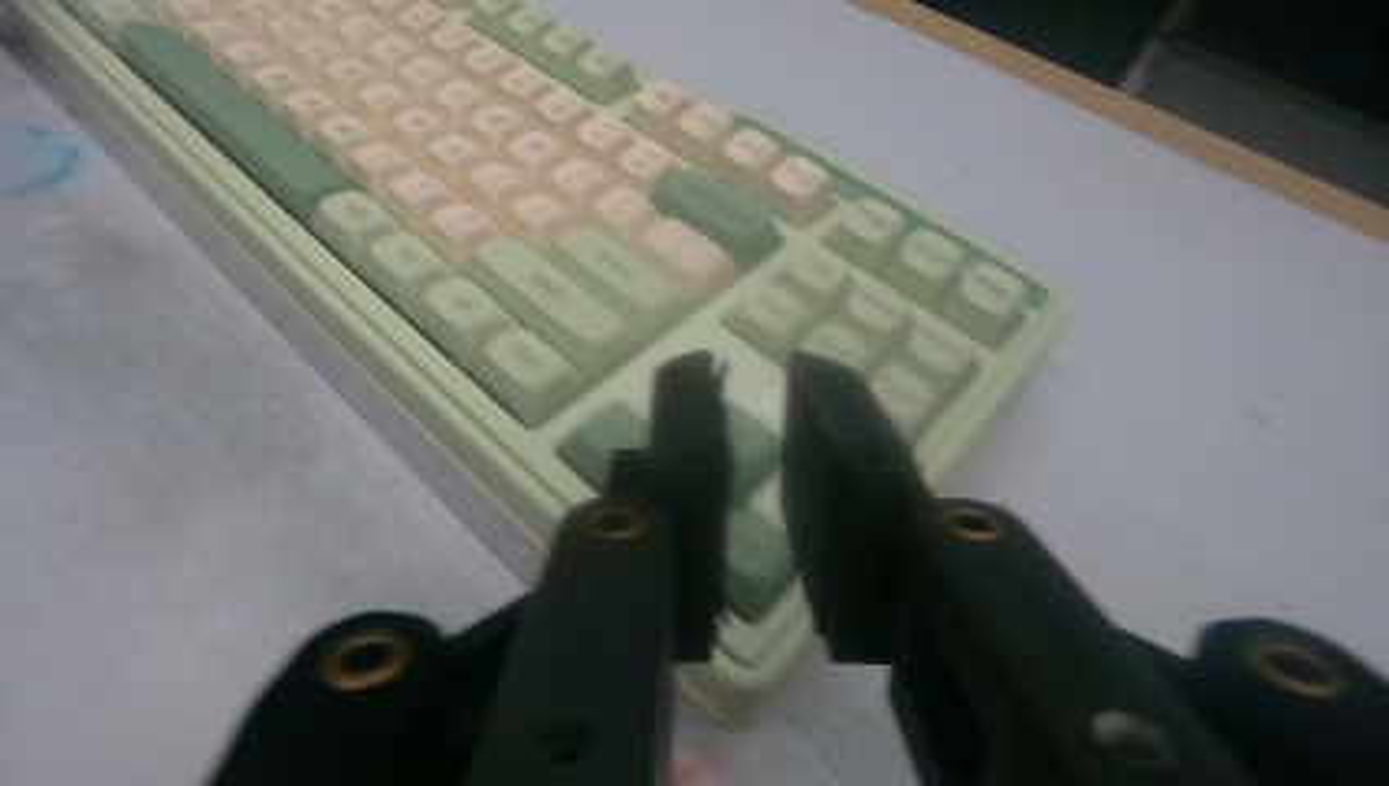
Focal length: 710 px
- Ignore everything else; how wide is the Ctrl key at 522,371?
- 21 millimetres
- Roughly how far is the long green spacebar at 244,129 from the Ctrl key at 522,371 in the actual scene?
- 126 millimetres
- How far does the camera sit from the long green spacebar at 244,129?
- 205 millimetres
- So which is further, the keyboard at 538,227 or the Ctrl key at 522,371?
- the keyboard
